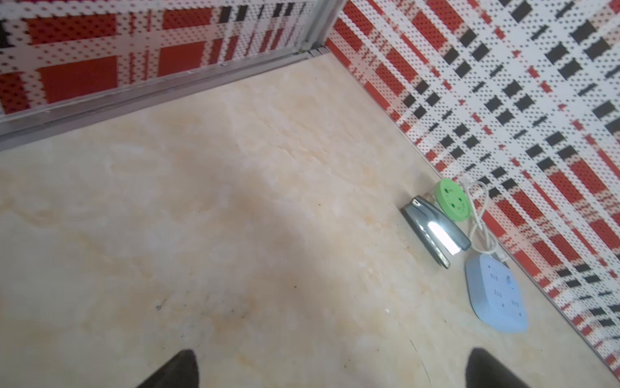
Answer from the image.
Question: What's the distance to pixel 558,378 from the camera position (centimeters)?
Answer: 40.4 cm or so.

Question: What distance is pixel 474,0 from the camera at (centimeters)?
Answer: 42.4 cm, roughly.

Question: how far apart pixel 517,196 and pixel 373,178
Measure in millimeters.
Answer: Around 336 mm, point to point.

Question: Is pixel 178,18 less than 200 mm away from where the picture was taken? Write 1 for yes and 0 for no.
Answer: 0

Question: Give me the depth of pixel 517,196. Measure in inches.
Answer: 20.5 in.

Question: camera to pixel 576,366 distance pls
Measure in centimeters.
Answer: 44.5 cm, roughly.

